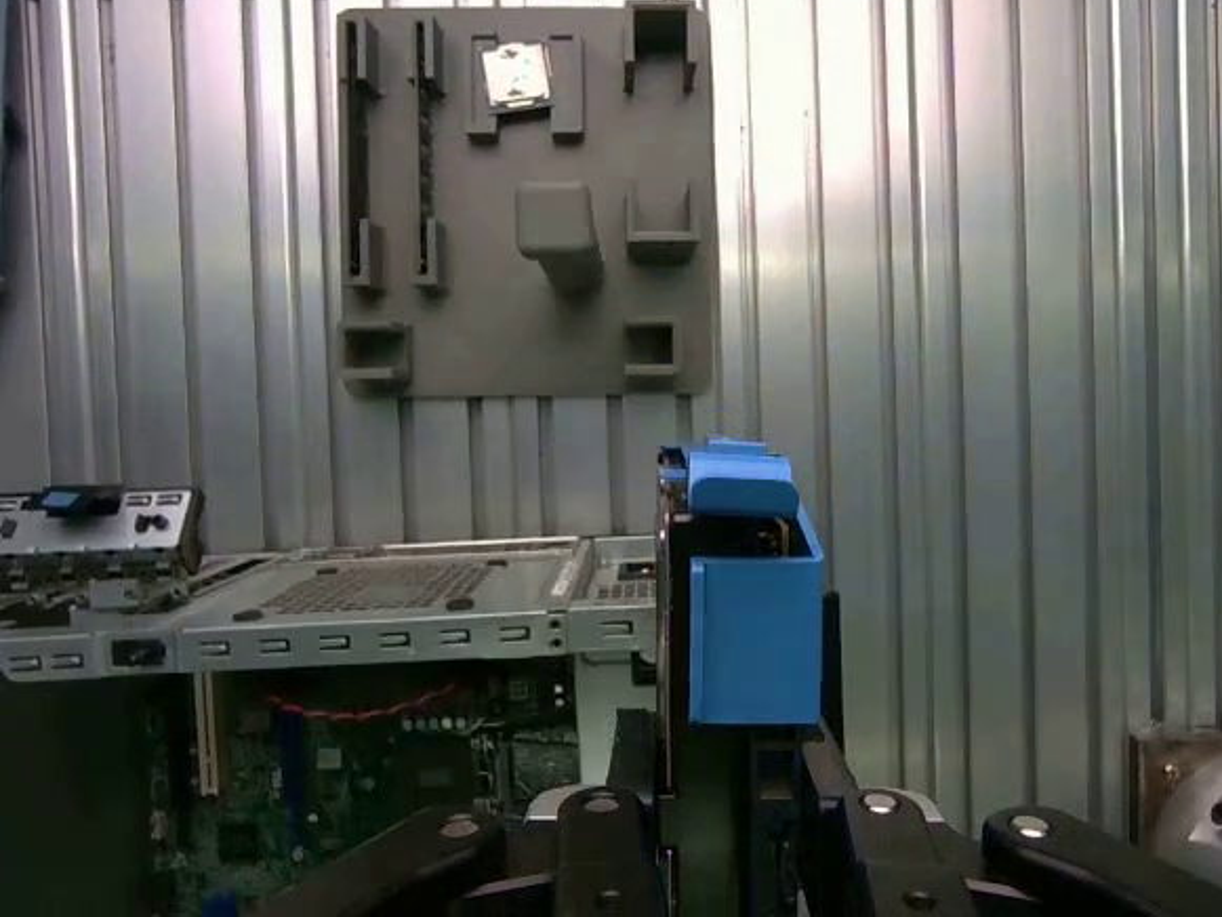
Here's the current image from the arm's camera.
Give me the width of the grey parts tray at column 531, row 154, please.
20.3 cm
